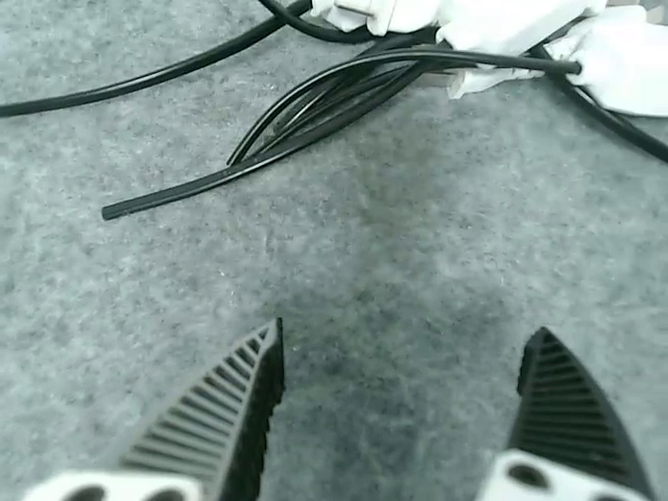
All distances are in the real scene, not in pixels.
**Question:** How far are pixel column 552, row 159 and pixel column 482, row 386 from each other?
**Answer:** 0.073 m

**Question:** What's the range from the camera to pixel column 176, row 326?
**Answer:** 0.135 m

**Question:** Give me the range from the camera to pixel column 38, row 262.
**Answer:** 0.139 m

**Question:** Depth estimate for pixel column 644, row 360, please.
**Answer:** 0.135 m

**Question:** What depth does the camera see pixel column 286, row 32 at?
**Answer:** 0.158 m

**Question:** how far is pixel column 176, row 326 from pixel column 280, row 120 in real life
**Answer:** 0.070 m

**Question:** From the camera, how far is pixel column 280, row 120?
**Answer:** 0.149 m

